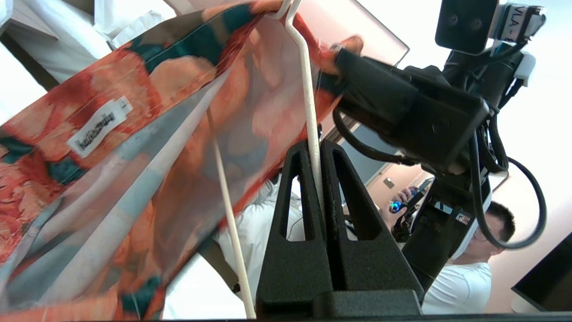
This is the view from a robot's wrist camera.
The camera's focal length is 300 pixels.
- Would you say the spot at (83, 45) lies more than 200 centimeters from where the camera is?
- No.
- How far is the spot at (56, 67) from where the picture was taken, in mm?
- Around 1261 millimeters.
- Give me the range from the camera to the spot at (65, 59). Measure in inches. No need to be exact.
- Around 50 inches.
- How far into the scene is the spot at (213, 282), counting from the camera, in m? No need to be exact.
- Around 0.72 meters.
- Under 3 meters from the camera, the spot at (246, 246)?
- Yes.
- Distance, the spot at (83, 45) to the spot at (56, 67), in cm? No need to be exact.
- Around 15 centimeters.
